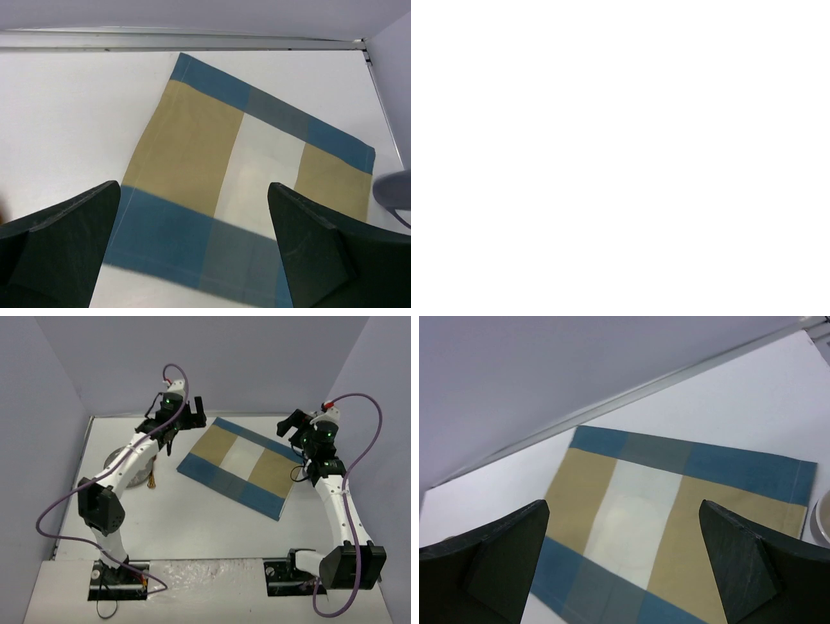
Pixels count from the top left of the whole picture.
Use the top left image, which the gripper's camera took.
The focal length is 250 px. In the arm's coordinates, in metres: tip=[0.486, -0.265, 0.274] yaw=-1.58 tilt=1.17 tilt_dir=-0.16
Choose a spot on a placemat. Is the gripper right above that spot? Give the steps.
Placemat: pixel (237, 167)
Going straight down, the gripper lands at: (143, 208)
Gap right in the picture ≈ 0.153 m
Gap up in the picture ≈ 0.073 m
Picture right, in the arm's axes = (cos(yaw), sin(yaw)) = (cos(-1.58), sin(-1.58)) = (-0.009, -1.000)
Picture up, in the arm's axes = (-sin(yaw), cos(yaw)) = (1.000, -0.009)
Move = gap right · picture right + gap up · picture up = 0.153 · (-0.009, -1.000) + 0.073 · (1.000, -0.009) = (0.072, -0.154) m
Goal = tip + move = (0.486, -0.265) + (0.072, -0.154) = (0.558, -0.419) m
Length of the move = √(0.072² + (-0.154)²) = 0.170 m
Lined up (within 0.02 m)? 0.170 ≥ 0.02, so no
